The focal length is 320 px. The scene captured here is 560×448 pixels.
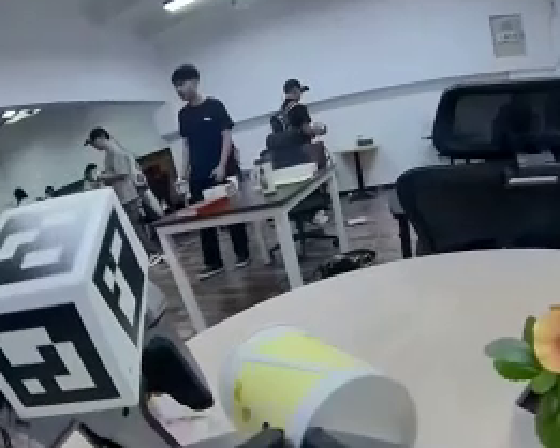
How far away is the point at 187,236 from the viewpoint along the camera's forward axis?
4647mm

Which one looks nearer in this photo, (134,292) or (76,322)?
(76,322)

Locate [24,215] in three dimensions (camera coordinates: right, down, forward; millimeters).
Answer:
(-127, -8, 141)

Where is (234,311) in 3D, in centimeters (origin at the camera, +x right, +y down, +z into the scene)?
(-32.3, 61.8, 222.6)

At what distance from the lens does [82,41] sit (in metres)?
3.673

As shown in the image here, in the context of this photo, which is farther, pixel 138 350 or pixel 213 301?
pixel 213 301

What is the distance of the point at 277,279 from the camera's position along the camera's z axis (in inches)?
101.11

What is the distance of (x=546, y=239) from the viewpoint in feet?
1.897

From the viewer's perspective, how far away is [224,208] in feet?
5.291

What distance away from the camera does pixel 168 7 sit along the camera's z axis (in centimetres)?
346.1

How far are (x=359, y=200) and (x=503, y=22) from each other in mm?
3090

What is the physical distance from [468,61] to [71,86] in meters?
4.947

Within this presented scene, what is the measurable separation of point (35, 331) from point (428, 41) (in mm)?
4876

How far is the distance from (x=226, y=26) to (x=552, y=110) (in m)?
5.024

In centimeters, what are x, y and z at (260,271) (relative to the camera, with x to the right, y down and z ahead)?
(-17.3, 41.8, 286.3)

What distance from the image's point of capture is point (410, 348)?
34.0cm

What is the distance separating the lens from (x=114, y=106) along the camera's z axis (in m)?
4.780

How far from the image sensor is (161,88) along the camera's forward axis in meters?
5.037

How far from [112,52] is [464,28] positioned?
4670 mm

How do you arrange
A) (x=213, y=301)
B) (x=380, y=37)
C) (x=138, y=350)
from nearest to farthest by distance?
(x=138, y=350)
(x=213, y=301)
(x=380, y=37)

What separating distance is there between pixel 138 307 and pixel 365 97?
4679 mm

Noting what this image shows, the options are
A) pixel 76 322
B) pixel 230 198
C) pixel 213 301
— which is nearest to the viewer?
pixel 76 322
